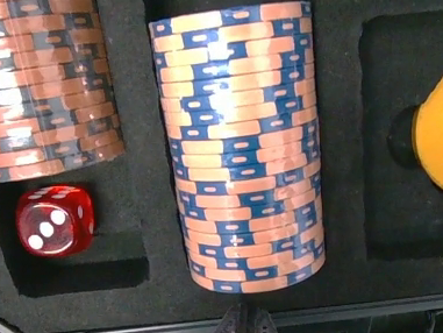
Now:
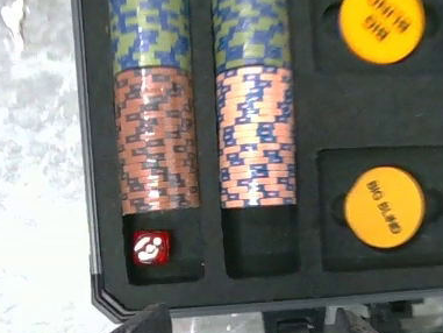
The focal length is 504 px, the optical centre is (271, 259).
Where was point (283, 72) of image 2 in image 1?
out of view
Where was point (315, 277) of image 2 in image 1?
[353, 271]
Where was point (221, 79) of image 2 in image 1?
out of view
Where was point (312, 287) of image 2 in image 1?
[345, 287]
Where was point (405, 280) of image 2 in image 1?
out of view
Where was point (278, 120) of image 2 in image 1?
out of view
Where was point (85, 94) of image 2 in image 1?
out of view
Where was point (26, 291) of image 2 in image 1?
out of view
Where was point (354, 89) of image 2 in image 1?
out of view
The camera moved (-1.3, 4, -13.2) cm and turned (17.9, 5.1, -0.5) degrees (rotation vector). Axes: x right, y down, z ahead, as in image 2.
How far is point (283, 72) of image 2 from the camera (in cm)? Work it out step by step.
Match in image 1: out of view, so can't triangulate
Depth ≈ 25.1 cm
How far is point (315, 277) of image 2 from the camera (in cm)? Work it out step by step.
Match in image 1: (353, 271)
Lens distortion: small
Without the rotation = (353, 271) rotated by (-17.9, -5.1, 0.5) degrees = (310, 435)
Parallax in y = 435 − 277 = 158 px
Pixels from centre = 435 − 259 = 176 px
Depth = (focal length × move down − pixels from centre × move ahead) / parallax = (504 × 4 − 176 × (-13.2)) / 158 = (2016 − (-2323.2)) / 158 = 4339.2 / 158 = 27.5 cm
